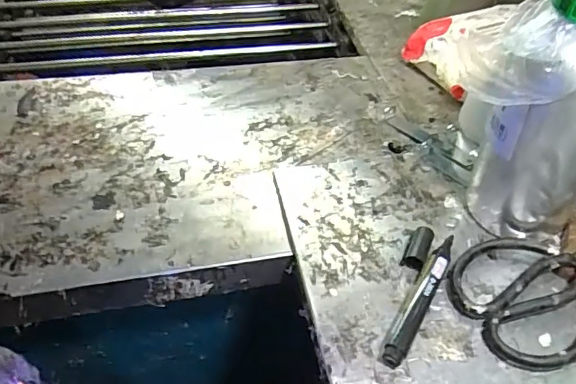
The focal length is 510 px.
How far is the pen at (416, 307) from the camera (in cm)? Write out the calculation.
Opposite edges: (431, 231), (385, 366)
Real span across the view ~ 10.7 cm
Span in pixels = sqrt((431 - 385)**2 + (366 - 231)**2) = 143 px
Depth = focal length * real span / span in pixels = 510 * 10.7 / 143 = 38.2 cm
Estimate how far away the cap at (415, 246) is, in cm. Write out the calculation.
Opposite edges: (427, 226), (411, 269)
Real span across the view ~ 3.7 cm
Span in pixels = sqrt((427 - 411)**2 + (269 - 226)**2) = 46 px
Depth = focal length * real span / span in pixels = 510 * 3.7 / 46 = 41.0 cm
